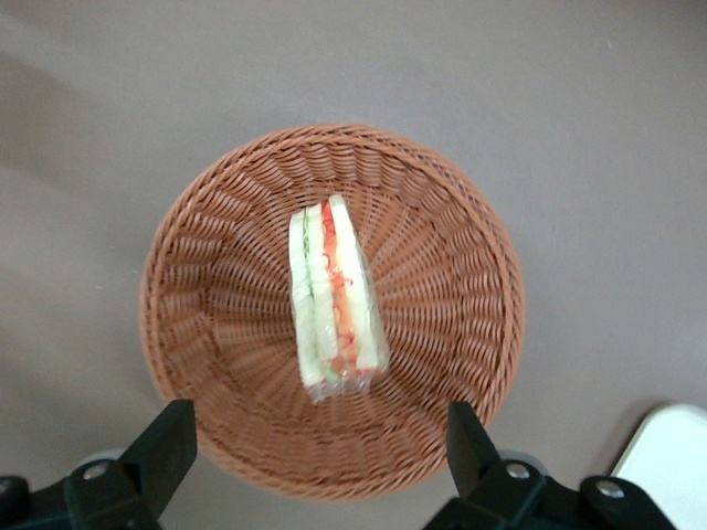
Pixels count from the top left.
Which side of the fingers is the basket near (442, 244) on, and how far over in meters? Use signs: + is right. 0.086
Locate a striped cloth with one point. not found
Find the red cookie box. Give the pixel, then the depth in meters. not in frame
